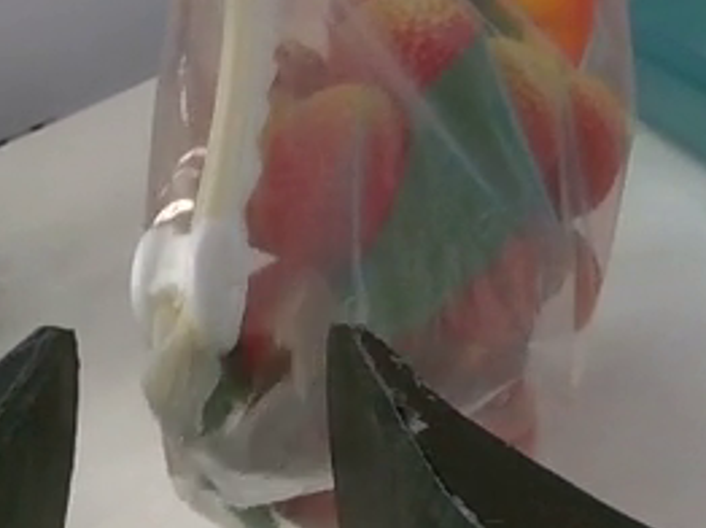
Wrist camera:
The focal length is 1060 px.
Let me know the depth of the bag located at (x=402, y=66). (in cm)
21.8
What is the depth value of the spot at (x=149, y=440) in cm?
48.4
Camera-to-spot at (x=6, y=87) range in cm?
78.1
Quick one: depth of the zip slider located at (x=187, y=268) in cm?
17.4
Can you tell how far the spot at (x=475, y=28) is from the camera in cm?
23.5
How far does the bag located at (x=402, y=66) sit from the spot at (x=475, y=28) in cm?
2.6
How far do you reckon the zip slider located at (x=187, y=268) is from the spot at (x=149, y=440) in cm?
32.6
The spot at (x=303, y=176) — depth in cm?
19.7
